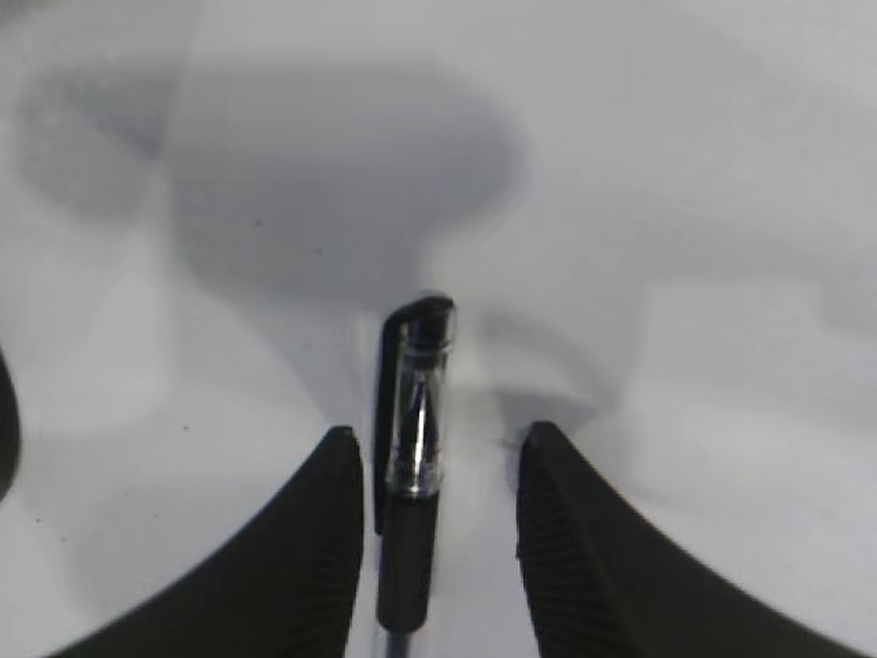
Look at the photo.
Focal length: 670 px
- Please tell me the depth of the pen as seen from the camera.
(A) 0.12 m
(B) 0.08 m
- A
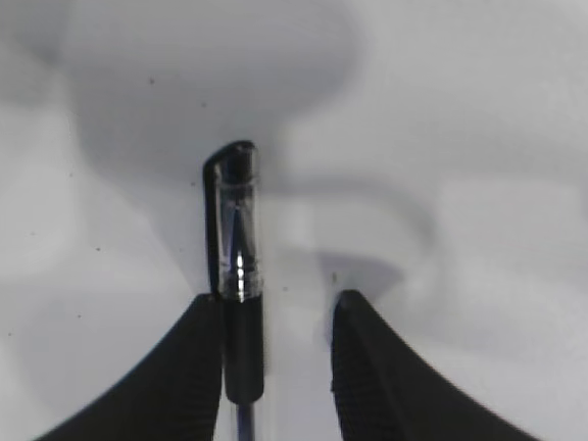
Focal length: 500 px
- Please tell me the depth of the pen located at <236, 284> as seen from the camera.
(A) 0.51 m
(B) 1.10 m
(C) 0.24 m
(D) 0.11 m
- D
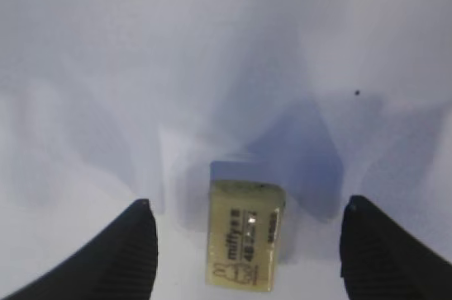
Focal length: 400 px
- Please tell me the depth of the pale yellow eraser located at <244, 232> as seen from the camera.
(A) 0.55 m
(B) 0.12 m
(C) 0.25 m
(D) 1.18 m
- B
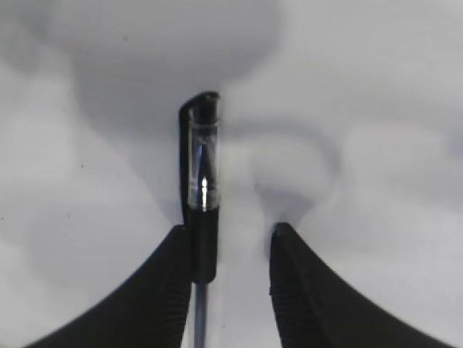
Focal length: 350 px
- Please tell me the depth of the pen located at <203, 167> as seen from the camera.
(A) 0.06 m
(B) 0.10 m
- B
